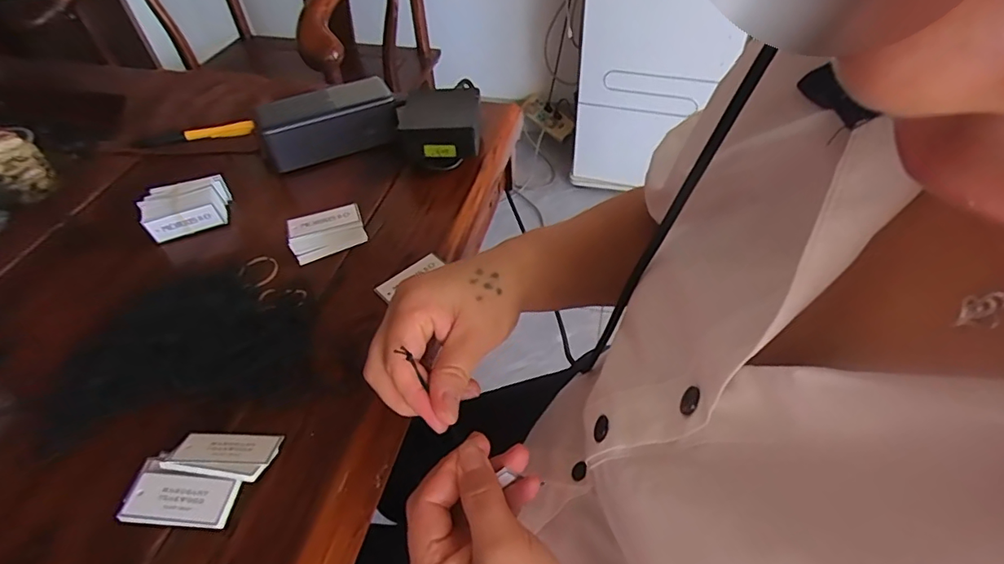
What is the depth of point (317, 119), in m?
0.49
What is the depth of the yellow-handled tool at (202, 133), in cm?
54.6
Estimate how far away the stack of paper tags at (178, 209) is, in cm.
45.6
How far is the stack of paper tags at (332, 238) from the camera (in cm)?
42.9
